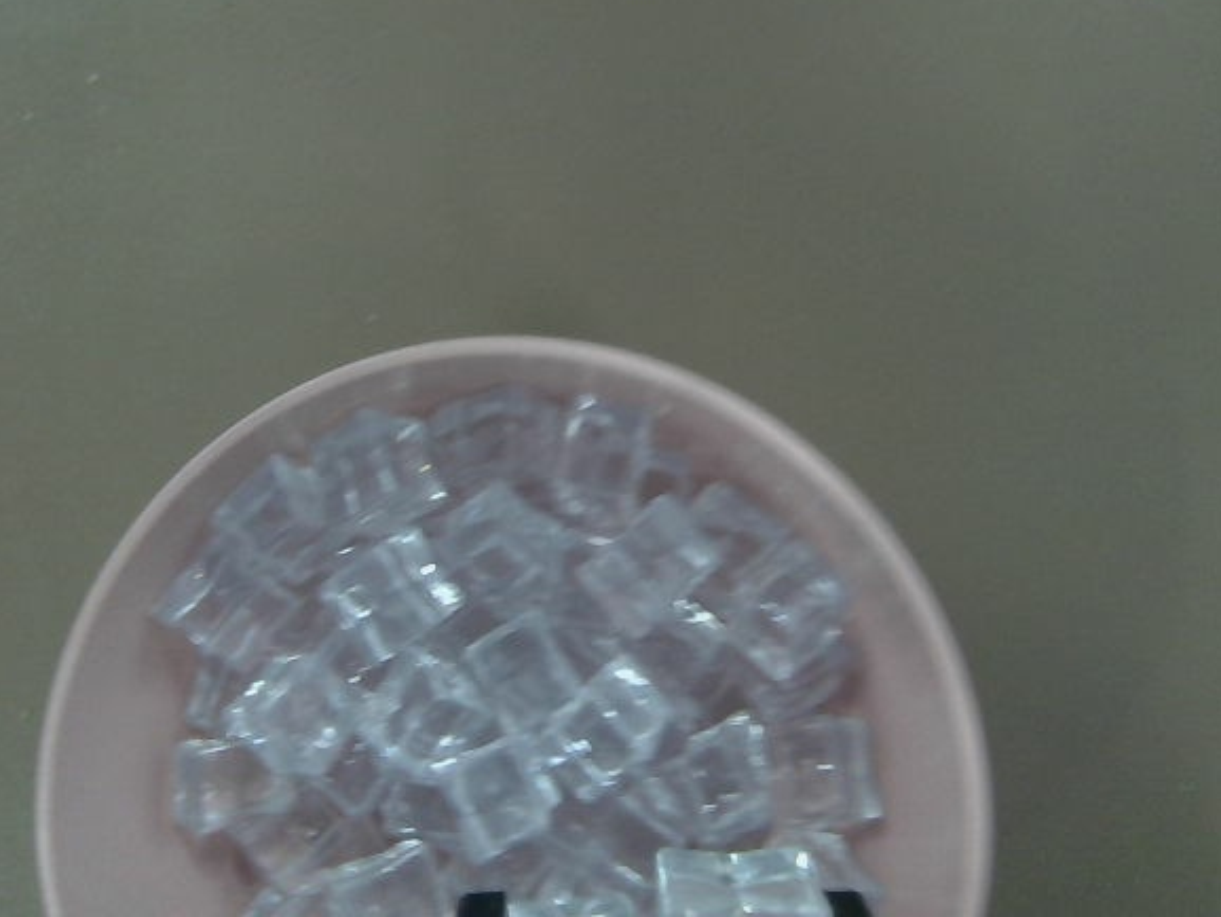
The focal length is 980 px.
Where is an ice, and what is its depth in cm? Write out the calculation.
Position in the image: (391, 594)
Edge pixels: (340, 623), (435, 559)
Size in pixels = √((435 - 340)² + (623 - 559)²) = 115 px
Physical size ≈ 2.7 cm
Depth = focal length × physical size / size in pixels = 980 × 2.7 / 115 = 23.0 cm
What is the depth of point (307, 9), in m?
0.31
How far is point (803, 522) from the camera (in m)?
0.23
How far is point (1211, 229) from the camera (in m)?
0.28
